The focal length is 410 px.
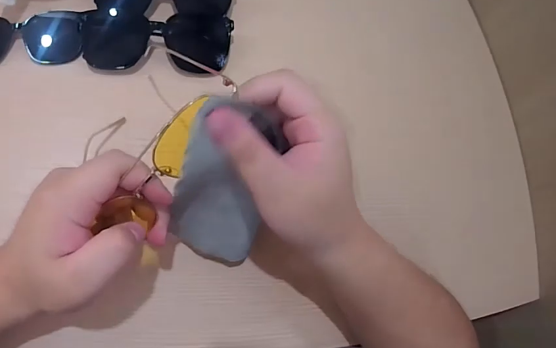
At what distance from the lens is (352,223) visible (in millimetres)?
266

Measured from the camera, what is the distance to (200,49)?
0.368 meters

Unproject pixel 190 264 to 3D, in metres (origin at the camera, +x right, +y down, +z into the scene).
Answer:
(-0.070, 0.075, 0.321)

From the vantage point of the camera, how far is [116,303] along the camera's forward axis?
287 mm

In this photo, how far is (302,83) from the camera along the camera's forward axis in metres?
0.236

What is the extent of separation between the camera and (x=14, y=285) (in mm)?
189

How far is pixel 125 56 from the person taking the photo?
344mm

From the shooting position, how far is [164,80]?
0.360m

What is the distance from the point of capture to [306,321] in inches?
13.19

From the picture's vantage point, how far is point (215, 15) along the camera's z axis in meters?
0.381

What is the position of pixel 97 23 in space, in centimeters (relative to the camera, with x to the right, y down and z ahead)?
(-16.7, -15.0, 34.7)
